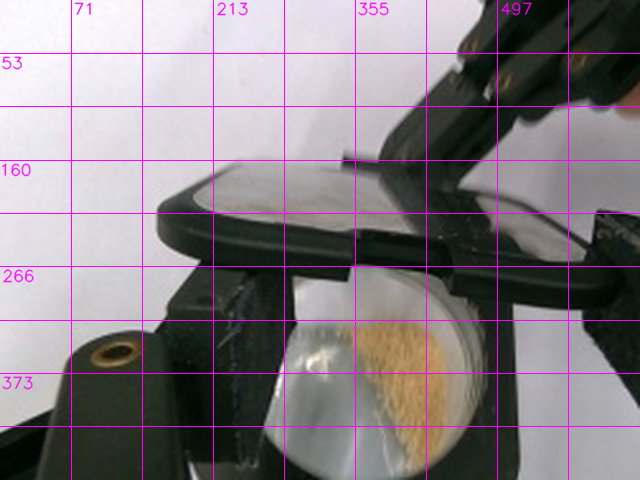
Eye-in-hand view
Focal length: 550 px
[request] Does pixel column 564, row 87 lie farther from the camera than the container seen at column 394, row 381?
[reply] nope
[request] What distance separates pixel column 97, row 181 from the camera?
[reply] ~0.25 meters
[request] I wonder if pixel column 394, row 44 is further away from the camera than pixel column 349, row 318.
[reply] yep
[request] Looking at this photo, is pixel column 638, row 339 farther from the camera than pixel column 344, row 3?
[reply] nope
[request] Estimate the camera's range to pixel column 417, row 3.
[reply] ~0.30 meters
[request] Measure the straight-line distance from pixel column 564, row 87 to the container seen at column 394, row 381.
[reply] ~0.12 meters
